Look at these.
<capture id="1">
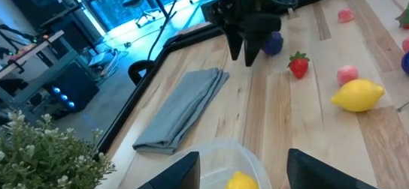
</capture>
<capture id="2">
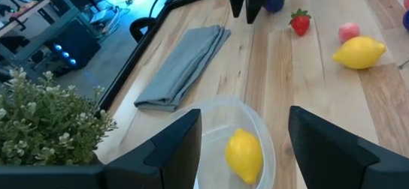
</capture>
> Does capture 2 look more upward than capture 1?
no
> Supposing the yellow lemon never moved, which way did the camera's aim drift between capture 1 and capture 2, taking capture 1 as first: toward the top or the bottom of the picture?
the bottom
